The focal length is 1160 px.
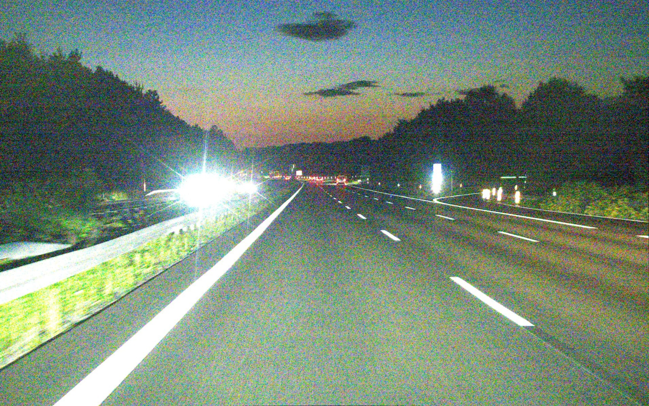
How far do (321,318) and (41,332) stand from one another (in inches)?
144

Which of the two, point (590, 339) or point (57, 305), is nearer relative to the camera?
point (590, 339)

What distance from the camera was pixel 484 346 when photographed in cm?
1113

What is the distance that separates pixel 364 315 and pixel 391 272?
657 cm

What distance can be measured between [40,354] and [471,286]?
841 centimetres

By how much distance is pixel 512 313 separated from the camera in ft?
45.8

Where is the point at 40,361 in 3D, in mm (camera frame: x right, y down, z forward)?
(-2401, 1371, 9844)

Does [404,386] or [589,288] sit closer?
[404,386]

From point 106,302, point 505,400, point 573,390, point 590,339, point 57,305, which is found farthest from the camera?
point 106,302

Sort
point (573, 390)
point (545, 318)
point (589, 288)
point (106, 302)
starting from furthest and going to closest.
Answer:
1. point (589, 288)
2. point (106, 302)
3. point (545, 318)
4. point (573, 390)

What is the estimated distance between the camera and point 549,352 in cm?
1072

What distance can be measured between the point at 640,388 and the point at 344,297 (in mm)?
7414

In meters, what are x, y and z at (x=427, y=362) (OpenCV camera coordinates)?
(0.91, 1.40, 10.01)

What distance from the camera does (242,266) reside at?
2109 cm

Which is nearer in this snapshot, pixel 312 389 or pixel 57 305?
pixel 312 389

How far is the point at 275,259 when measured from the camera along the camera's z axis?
23.3 metres

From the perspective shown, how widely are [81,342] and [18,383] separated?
2.17m

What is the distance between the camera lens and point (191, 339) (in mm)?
11418

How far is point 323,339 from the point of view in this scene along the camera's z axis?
11.6 metres

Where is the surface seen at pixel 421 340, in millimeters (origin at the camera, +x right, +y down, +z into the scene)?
(996, 1417, 11702)

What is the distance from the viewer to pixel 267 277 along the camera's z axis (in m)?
18.7

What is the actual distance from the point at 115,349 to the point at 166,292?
5.39 meters

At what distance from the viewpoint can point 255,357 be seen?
10.3 m
